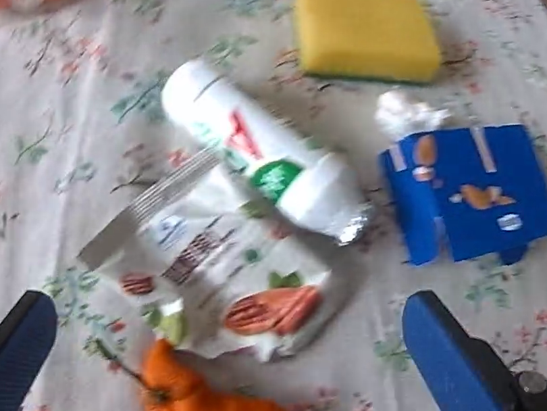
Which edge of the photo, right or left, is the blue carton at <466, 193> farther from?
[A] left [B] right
A
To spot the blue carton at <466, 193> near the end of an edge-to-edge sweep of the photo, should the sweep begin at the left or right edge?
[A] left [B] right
A
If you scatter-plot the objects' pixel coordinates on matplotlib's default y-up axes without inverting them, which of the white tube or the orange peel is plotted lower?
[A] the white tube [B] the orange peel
A
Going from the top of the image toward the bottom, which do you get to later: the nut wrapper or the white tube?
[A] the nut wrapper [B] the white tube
A
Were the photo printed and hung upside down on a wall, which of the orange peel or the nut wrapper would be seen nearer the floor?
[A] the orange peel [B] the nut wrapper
B
